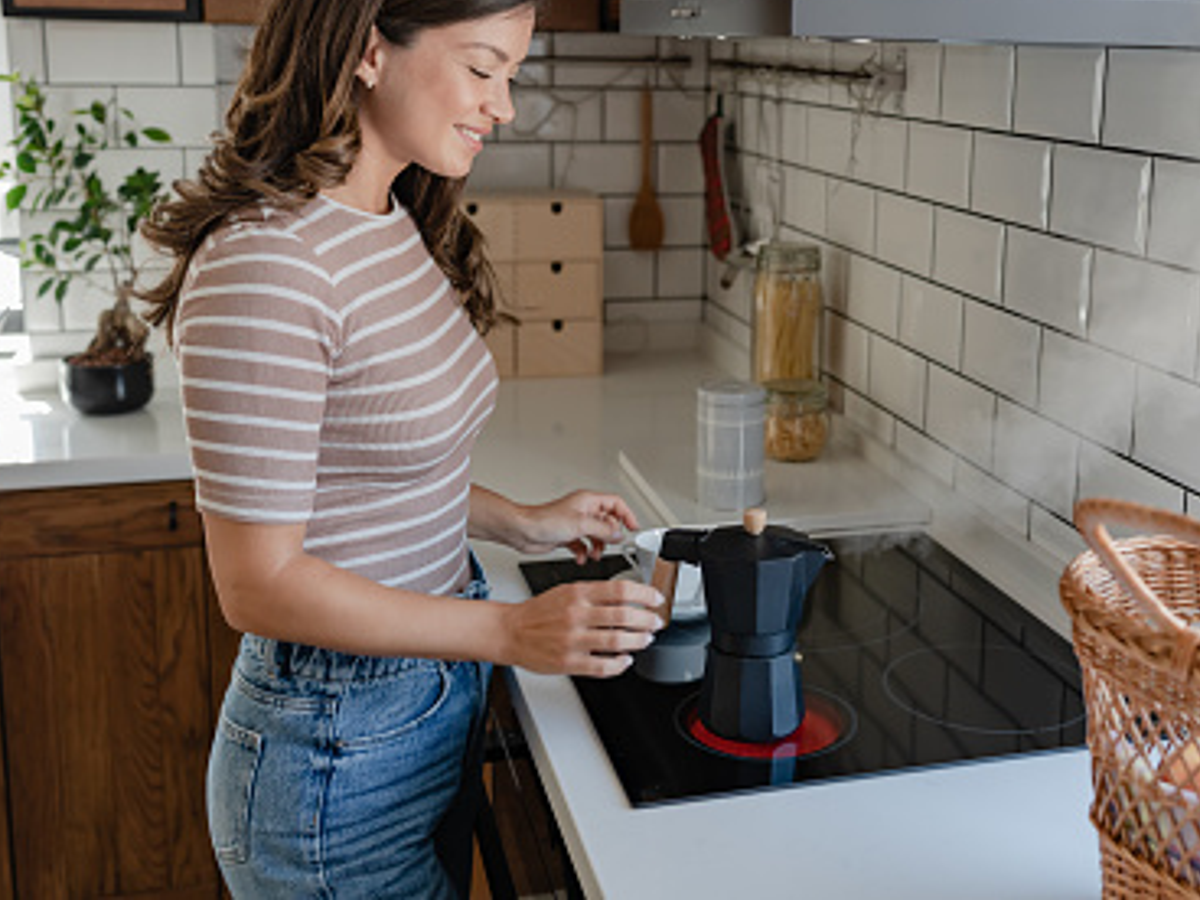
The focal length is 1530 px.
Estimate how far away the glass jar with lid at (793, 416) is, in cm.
229.7
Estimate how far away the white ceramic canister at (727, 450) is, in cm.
209.0
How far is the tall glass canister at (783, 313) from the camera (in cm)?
246.3
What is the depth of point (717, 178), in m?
3.073
